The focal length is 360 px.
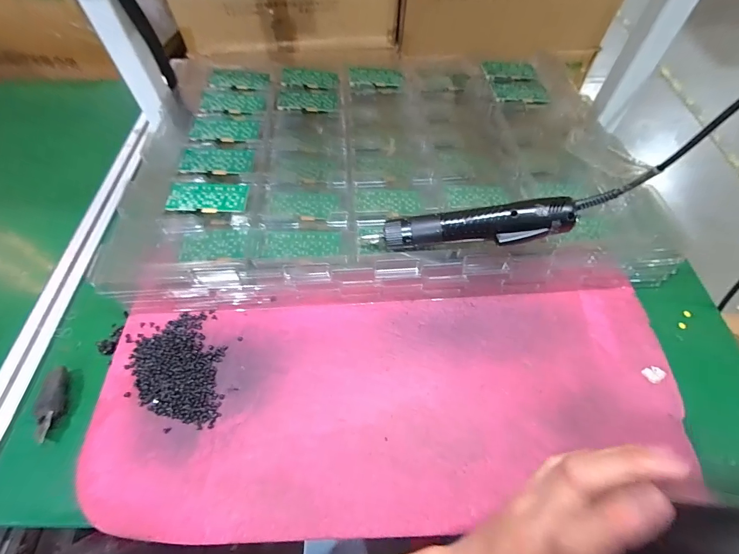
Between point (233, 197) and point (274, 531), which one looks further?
point (233, 197)

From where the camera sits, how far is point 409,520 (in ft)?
1.055

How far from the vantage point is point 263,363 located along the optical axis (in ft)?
1.312

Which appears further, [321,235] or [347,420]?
[321,235]

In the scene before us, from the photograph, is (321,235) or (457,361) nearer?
(457,361)

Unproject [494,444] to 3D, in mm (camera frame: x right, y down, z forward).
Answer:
(123, 164, 351)

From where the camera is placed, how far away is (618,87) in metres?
0.556

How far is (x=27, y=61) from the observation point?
33.15 inches

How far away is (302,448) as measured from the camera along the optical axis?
0.350 m

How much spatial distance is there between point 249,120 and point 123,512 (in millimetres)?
510

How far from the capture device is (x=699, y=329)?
1.403 ft

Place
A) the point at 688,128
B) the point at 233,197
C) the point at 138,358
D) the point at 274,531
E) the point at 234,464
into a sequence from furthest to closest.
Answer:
the point at 688,128, the point at 233,197, the point at 138,358, the point at 234,464, the point at 274,531

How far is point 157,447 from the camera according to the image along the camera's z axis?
0.354 m

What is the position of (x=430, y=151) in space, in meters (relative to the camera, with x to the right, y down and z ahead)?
(0.091, -0.187, 0.531)

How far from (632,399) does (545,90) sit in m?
0.481

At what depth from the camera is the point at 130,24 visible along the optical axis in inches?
19.19

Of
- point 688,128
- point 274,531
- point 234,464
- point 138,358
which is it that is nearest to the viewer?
point 274,531

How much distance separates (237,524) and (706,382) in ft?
1.662

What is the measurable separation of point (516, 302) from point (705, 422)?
0.225 m

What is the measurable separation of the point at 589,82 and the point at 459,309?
104.9cm

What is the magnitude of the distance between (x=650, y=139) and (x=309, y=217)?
2274 millimetres

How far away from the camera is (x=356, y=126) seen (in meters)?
0.561

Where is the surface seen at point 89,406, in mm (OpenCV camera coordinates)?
(-297, 137, 379)
